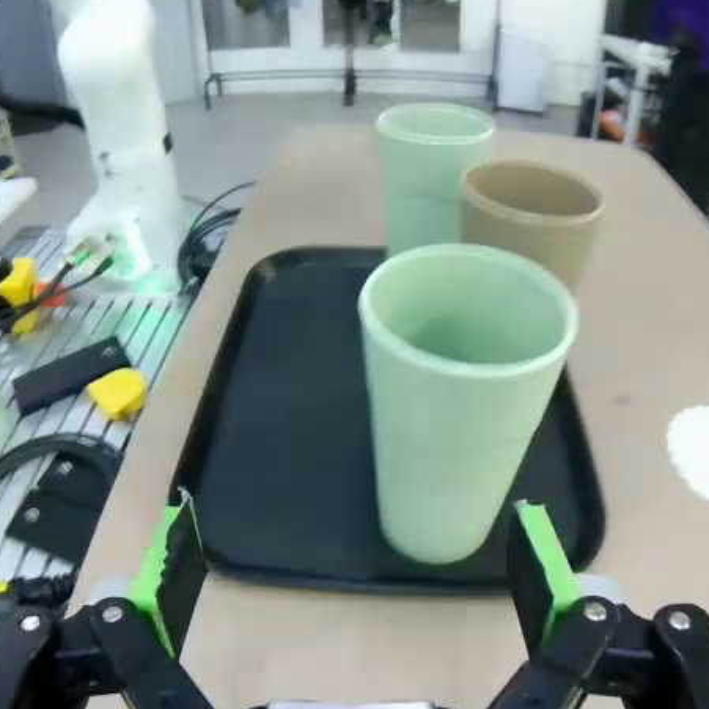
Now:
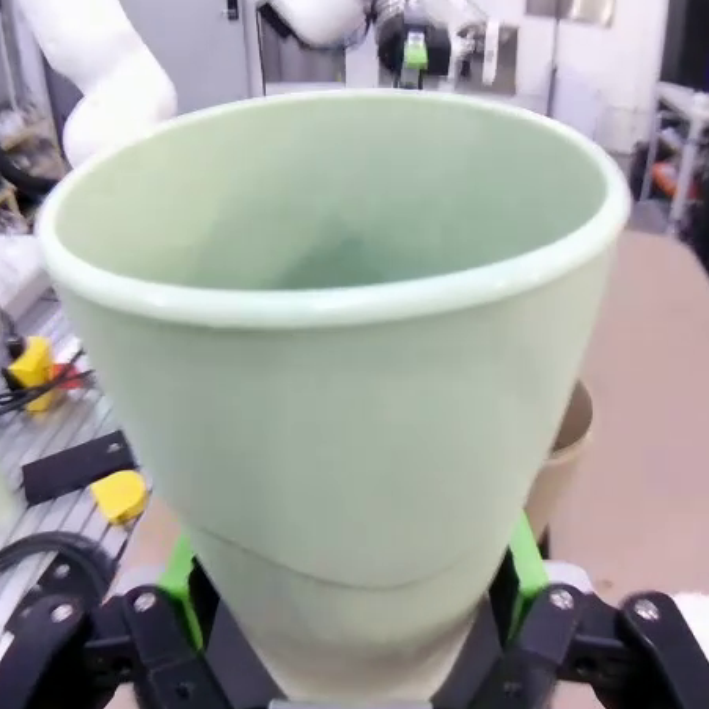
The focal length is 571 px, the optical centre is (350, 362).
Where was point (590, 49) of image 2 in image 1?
[533, 5]
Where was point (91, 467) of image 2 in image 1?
[86, 372]
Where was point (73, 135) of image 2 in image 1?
[70, 42]
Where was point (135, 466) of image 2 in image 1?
[133, 364]
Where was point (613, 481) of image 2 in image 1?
[608, 319]
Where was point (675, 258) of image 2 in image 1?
[634, 159]
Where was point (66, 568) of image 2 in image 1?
[69, 465]
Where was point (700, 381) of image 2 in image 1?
[672, 247]
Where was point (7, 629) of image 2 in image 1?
[9, 534]
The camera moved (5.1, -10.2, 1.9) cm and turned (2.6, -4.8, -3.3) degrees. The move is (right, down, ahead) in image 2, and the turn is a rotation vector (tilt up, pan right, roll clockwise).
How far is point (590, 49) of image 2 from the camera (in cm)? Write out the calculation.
Same point in image 1: (533, 5)
Lens distortion: too large to triangulate
Estimated depth ≈ 322.7 cm
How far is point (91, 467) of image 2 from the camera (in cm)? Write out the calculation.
Same point in image 1: (86, 372)
Lens distortion: too large to triangulate
Estimated depth ≈ 63.0 cm
